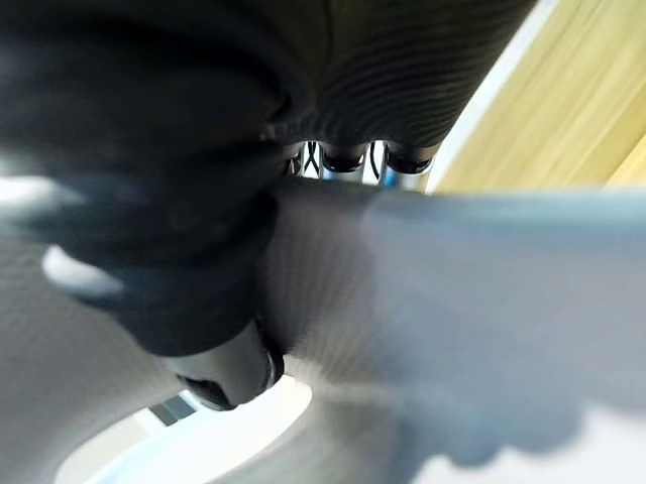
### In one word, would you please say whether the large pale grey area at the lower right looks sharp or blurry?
Blurry

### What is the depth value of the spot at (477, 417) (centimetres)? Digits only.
7.0

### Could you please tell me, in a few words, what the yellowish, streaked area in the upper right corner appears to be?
A wood-like surface

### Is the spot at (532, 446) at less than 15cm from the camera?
yes

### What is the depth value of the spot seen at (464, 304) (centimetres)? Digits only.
6.4

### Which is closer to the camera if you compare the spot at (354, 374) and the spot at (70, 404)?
spot at (70, 404)

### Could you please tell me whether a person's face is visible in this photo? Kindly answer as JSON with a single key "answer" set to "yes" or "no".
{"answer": "no"}

